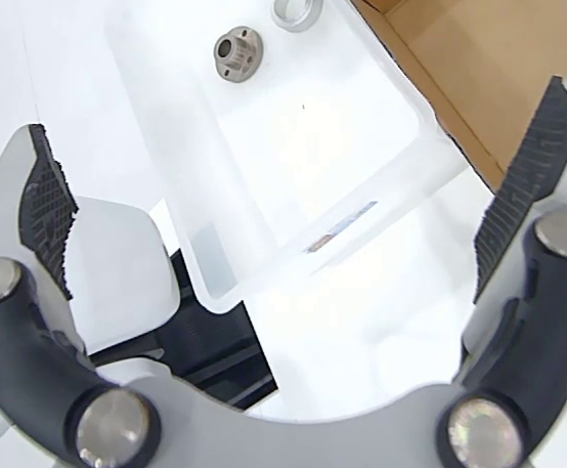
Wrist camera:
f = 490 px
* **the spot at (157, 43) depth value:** 48 centimeters
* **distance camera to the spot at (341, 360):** 40 centimeters
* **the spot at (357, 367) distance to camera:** 39 centimeters
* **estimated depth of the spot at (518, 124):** 31 centimeters
